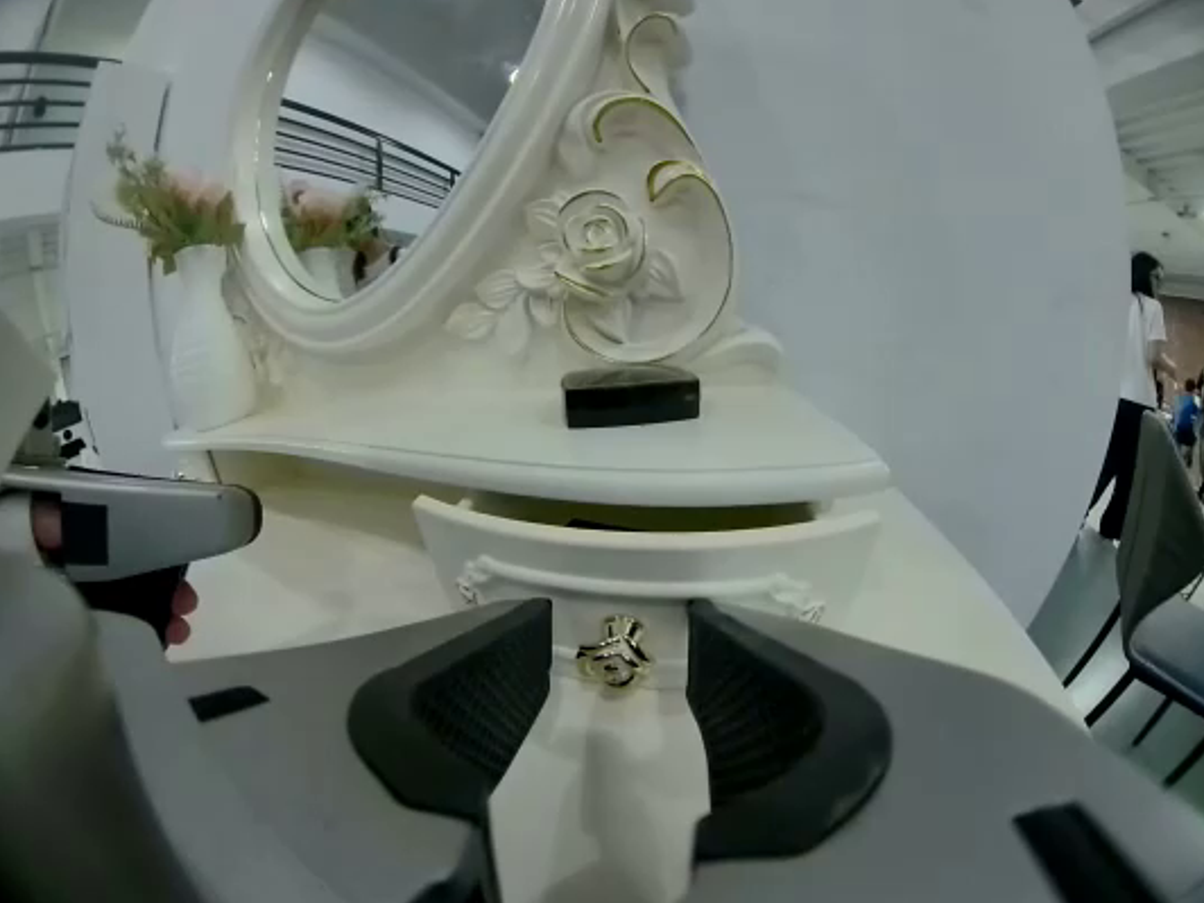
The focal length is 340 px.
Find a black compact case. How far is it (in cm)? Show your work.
Position in the image: (632, 394)
Opposite edges: (565, 400), (700, 388)
Span in pixels = √((700 − 565)² + (400 − 388)²) = 136 px
Real span ≈ 6.2 cm
Depth = focal length × real span / span in pixels = 340 × 6.2 / 136 = 15.5 cm
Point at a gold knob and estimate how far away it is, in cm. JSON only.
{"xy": [614, 652], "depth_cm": 10.4}
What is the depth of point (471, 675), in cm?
6.2
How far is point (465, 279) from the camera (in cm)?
23.0
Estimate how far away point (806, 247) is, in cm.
22.7
